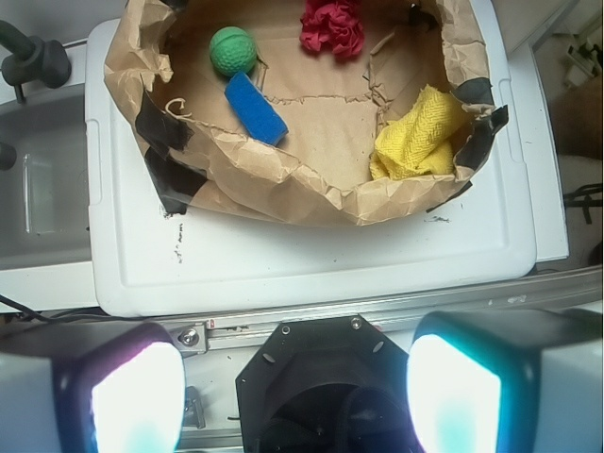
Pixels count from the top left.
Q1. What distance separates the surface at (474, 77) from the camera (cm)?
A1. 18.1

